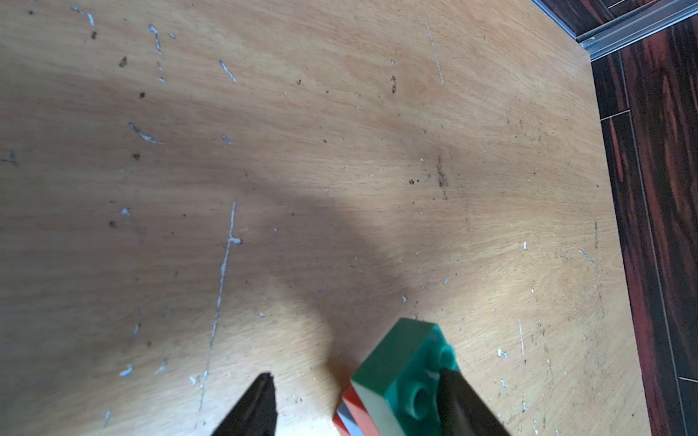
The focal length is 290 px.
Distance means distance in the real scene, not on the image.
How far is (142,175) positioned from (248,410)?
3.86 inches

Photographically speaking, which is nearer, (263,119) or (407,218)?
(263,119)

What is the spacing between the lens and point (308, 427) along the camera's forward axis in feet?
0.49

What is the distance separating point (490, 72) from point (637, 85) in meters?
0.44

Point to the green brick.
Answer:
[394, 358]

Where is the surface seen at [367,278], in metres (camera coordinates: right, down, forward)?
(0.012, 0.036, 0.182)

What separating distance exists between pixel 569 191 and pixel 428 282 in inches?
12.93

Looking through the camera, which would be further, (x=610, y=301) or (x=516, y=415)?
(x=610, y=301)

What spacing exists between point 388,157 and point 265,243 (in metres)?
0.10

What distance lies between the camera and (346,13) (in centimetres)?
20.0

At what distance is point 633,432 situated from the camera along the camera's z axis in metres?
0.44

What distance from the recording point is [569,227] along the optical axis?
39.3 cm

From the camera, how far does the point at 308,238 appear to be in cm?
16.2

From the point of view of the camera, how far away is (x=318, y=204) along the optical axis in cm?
16.8

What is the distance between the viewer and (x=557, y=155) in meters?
0.40

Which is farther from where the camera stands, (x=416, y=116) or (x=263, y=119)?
(x=416, y=116)

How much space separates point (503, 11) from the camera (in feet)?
1.19

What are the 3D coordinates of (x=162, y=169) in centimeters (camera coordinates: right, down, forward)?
(-8.0, -1.9, 12.6)
